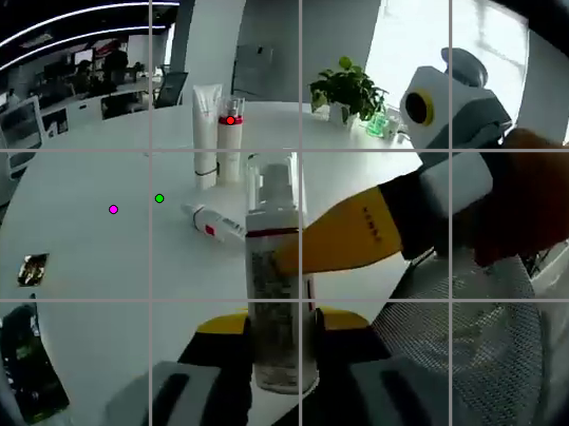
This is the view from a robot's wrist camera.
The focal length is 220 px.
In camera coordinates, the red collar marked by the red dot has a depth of 34.7 centimeters.
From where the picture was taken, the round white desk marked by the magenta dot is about 30.0 centimeters away.
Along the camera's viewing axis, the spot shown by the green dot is 34.7 centimeters out.
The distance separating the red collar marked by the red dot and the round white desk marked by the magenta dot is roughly 25.7 centimeters.
